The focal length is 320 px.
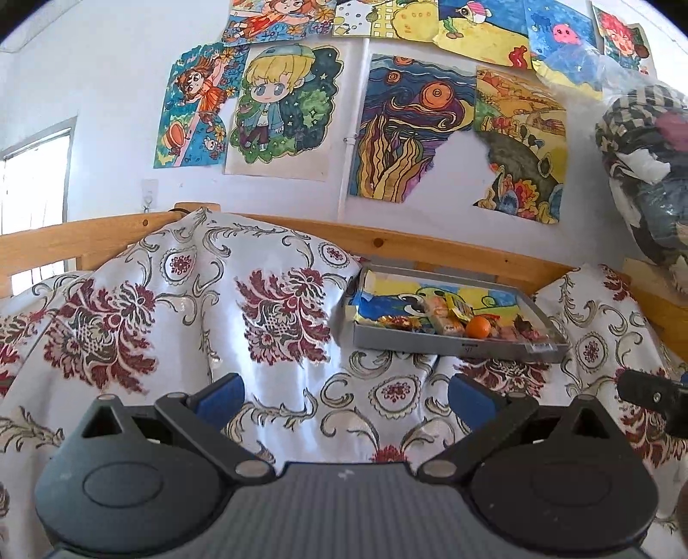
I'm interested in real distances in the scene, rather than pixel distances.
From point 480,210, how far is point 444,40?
1.457ft

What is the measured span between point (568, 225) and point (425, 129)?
431mm

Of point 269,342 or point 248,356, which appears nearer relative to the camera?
point 248,356

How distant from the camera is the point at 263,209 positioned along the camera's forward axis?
72.8 centimetres

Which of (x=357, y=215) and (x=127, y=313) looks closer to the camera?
(x=127, y=313)

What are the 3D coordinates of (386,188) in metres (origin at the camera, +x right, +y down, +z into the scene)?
(0.090, -0.249, 0.688)

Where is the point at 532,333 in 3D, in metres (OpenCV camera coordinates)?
(0.289, 0.055, 0.437)

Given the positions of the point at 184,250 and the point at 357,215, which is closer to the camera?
the point at 184,250

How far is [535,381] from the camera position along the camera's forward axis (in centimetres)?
38.8

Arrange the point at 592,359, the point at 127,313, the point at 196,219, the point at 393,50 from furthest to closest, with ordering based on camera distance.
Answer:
the point at 393,50, the point at 196,219, the point at 592,359, the point at 127,313

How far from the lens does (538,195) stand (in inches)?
25.46

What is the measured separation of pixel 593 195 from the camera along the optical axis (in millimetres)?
617

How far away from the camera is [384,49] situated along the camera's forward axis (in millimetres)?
593

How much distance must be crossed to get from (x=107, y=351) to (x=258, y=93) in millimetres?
686

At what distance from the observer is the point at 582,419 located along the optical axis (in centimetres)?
7.1

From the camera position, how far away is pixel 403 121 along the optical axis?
2.104 feet

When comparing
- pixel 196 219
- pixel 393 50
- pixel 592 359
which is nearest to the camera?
pixel 592 359

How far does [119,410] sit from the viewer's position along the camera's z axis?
71 mm

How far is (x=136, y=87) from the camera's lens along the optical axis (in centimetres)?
66.3

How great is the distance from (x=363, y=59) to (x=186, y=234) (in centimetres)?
56.9

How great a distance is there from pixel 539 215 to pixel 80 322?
89.0 cm

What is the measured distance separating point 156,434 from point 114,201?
102.2cm

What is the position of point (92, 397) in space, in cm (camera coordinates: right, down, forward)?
(-23.3, 9.1, 21.2)
